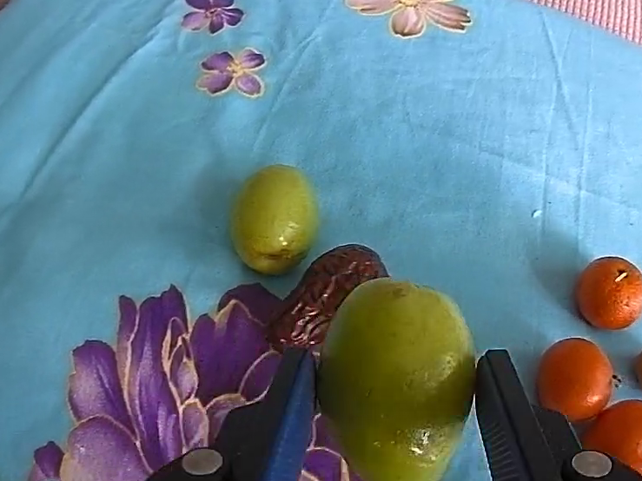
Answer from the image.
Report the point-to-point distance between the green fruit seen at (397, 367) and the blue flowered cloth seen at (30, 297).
7 inches
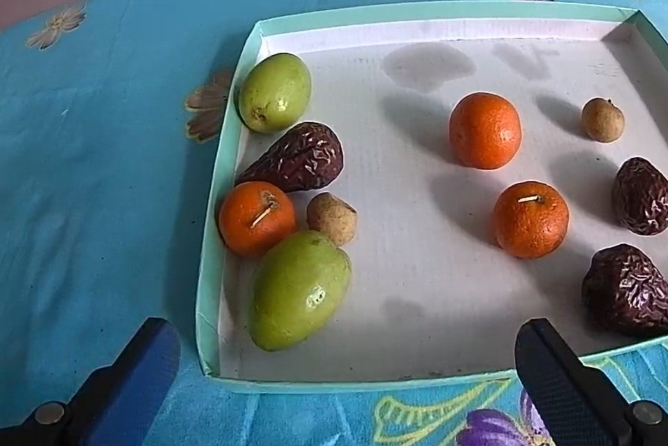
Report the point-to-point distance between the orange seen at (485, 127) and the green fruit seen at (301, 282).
4 inches
